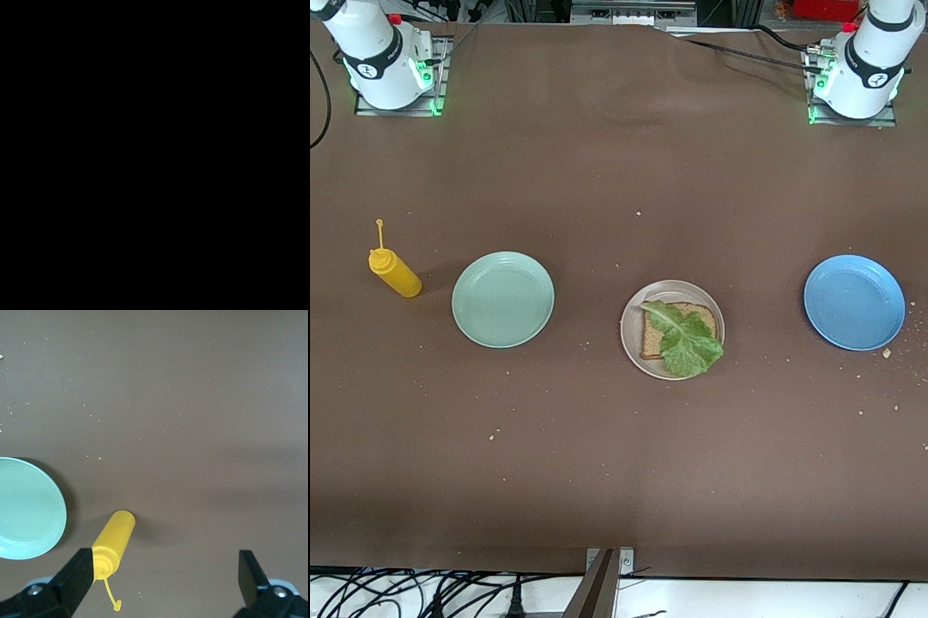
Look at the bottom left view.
<question>Estimate how much forward motion is left before the fingertips draw level with the yellow mustard bottle at (113,541). [cm]</question>
<answer>around 20.2 cm</answer>
<question>How deep is the mint-green plate at (16,507) relative to the fingertips, in the gripper's pointing direction? [cm]</question>
<answer>around 29.8 cm</answer>
<question>Is the yellow mustard bottle at (113,541) located on the left relative to the gripper in this image? (Y/N)</question>
<answer>Y</answer>
<question>For alignment with the mint-green plate at (16,507), would you move the gripper left or right?</question>
<answer>left</answer>
